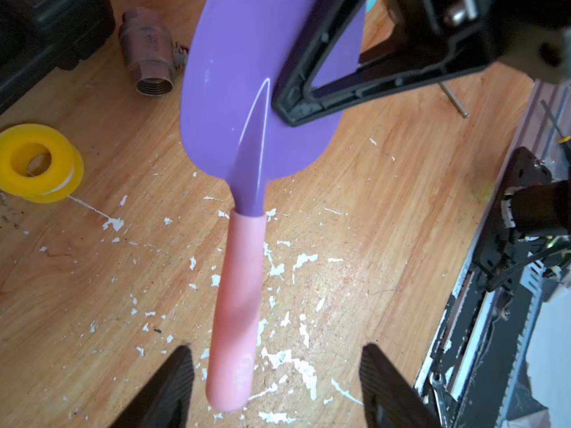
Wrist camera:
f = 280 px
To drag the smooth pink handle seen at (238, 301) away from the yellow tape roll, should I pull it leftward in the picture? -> no
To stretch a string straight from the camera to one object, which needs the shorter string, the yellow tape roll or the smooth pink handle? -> the smooth pink handle
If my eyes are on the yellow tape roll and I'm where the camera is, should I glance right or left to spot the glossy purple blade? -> right
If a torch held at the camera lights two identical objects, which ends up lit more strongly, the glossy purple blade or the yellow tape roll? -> the glossy purple blade
